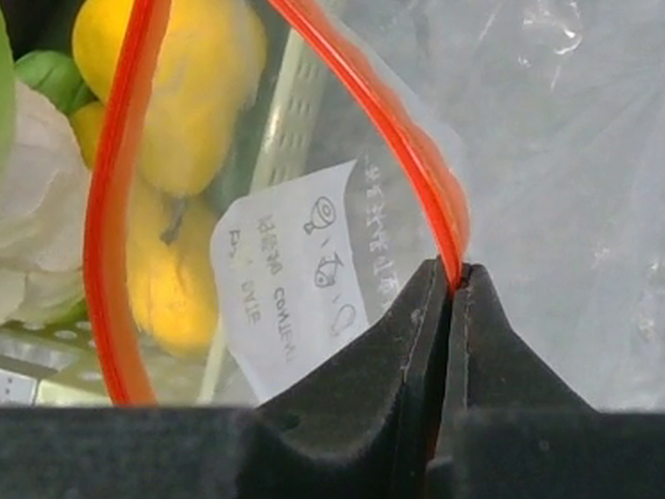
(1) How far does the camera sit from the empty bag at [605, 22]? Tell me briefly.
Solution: The empty bag at [605, 22] sits 33.3 cm from the camera.
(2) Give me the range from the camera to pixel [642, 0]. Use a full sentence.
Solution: The estimated depth of pixel [642, 0] from the camera is 32.8 cm.
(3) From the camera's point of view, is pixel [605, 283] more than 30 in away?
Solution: No
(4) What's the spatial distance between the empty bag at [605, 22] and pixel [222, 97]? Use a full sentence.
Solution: In the real scene, the empty bag at [605, 22] and pixel [222, 97] are separated by 17.3 cm, point to point.
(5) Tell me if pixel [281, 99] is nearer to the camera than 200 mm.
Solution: No
